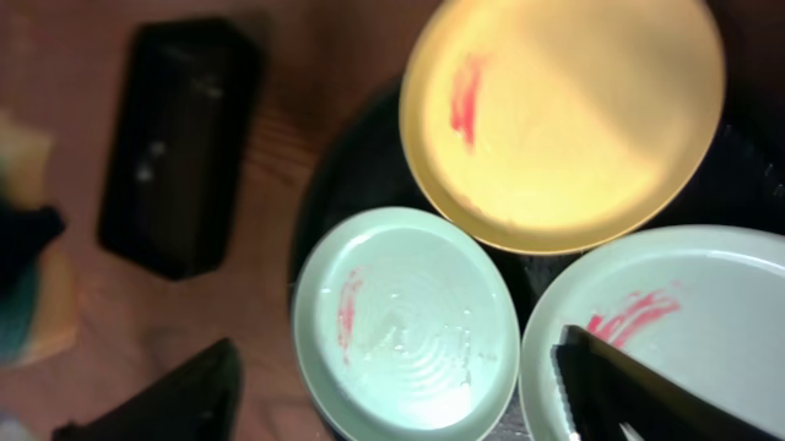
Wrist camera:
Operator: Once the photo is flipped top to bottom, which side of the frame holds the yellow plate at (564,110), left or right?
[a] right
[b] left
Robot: a
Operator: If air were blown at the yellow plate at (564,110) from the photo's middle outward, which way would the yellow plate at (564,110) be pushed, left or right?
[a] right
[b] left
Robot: a
